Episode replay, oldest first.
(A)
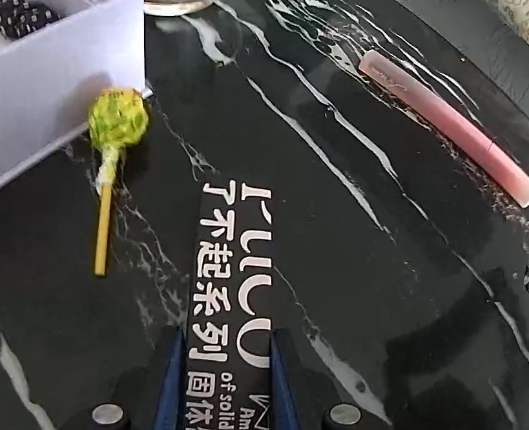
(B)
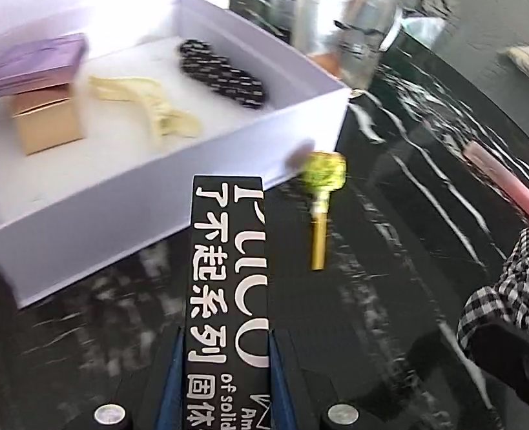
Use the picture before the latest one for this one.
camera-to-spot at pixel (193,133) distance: 176 millimeters
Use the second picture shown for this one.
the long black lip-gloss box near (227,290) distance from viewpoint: 120 millimeters
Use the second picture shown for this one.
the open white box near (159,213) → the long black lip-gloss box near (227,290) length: 98 millimeters
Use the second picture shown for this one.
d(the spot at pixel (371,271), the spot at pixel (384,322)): 32 millimeters
